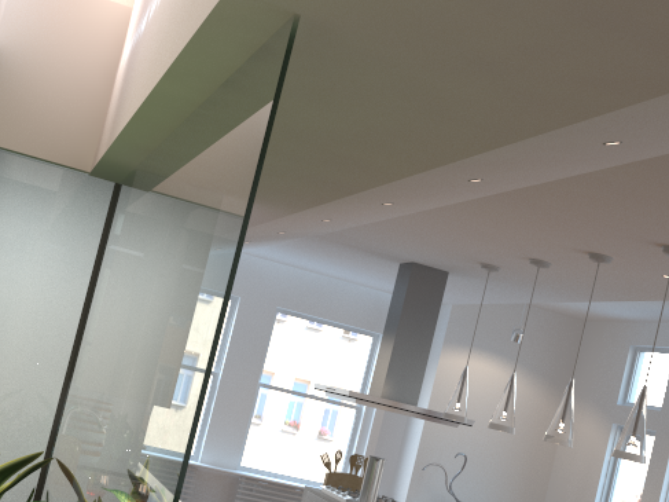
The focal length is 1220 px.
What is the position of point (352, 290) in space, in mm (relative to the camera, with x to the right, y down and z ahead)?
(163, 361, 10970)

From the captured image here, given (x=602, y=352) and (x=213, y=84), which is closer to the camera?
(x=213, y=84)

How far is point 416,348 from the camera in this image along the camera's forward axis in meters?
8.30

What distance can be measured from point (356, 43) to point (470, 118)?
504 millimetres

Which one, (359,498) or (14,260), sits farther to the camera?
(359,498)

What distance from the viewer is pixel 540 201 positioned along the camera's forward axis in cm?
521

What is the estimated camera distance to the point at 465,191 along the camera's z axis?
5.00 metres

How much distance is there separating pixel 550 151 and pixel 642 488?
6616 mm

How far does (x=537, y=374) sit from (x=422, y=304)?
9.46 feet

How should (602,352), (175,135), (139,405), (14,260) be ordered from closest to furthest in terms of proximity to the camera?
(139,405) < (175,135) < (14,260) < (602,352)

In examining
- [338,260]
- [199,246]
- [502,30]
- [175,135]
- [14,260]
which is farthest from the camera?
[338,260]

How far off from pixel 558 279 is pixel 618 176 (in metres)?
3.07

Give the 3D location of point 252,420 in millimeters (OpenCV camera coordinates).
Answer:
(-727, 1496, 10763)

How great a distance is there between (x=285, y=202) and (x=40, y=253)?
1.37 meters

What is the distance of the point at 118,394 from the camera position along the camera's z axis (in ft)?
12.6

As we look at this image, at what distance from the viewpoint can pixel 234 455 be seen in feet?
34.8

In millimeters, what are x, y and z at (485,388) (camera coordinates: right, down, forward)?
(1339, 1217, 10692)

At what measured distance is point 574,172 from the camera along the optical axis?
443 cm

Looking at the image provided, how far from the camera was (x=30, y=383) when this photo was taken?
589 centimetres

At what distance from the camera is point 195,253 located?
306 cm

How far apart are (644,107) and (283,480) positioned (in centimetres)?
844

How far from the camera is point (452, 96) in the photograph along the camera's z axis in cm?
293

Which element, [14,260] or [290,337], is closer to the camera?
[14,260]
